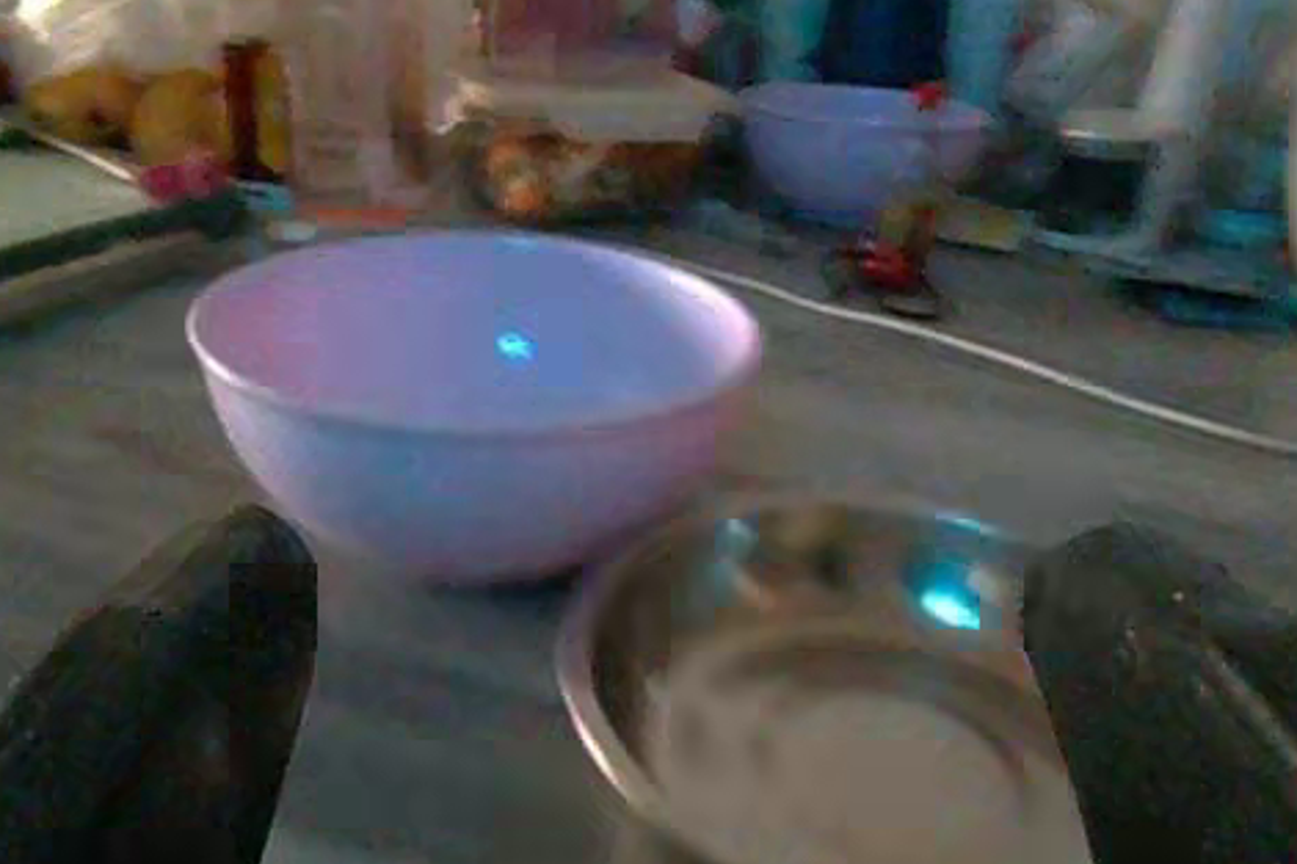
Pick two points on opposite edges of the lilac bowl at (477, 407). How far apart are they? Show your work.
True size ≈ 12.4 cm
Endpoints: (213, 407), (732, 407)
Apparent size = 732 - 213 = 519 px
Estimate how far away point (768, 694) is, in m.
0.25
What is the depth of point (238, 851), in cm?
8.1
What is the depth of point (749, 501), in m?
0.28
